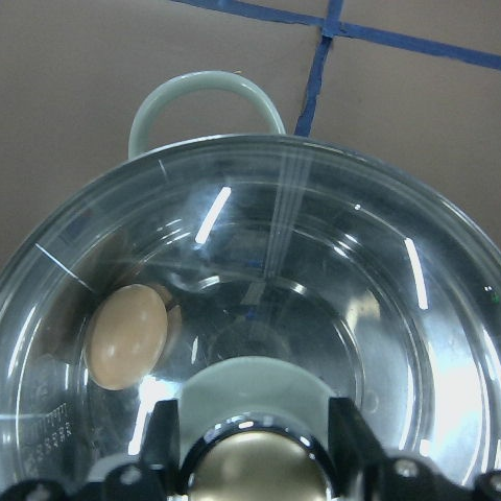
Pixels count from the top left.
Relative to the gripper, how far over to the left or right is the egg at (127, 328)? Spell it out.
Two inches to the left.
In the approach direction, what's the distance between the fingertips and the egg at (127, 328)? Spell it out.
Four inches.
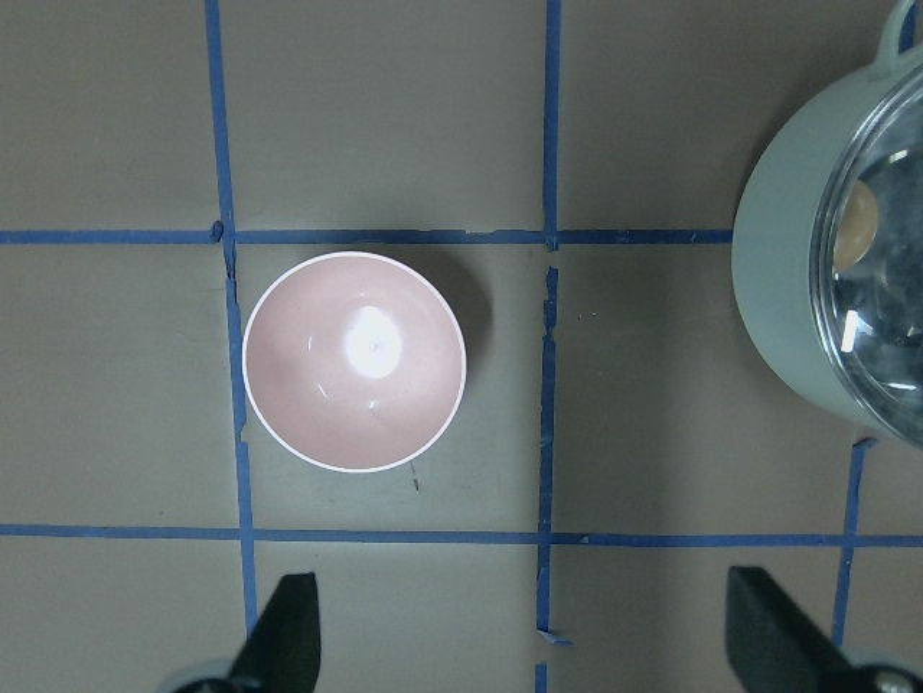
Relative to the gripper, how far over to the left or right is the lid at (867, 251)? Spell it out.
Ten inches to the right.
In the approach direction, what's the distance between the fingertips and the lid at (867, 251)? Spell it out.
Eleven inches.
